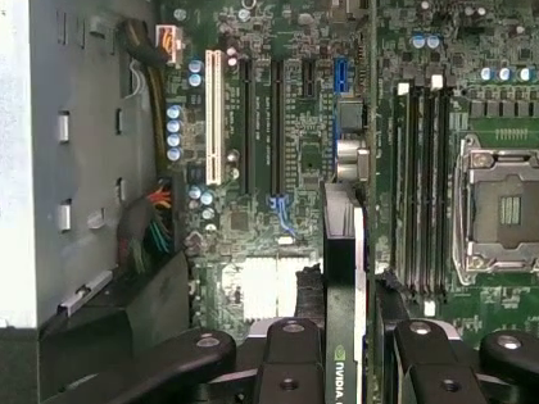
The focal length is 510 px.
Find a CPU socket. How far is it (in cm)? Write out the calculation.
Position in the image: (508, 190)
Edge pixels: (508, 270), (510, 148)
Span in the image = √((510 - 508)² + (270 - 148)²) = 122 px
Physical span ≈ 8.3 cm
Depth = focal length × physical span / span in the image = 510 × 8.3 / 122 = 34.7 cm
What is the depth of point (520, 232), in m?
0.342
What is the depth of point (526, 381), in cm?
9.4
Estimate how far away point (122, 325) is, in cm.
22.8
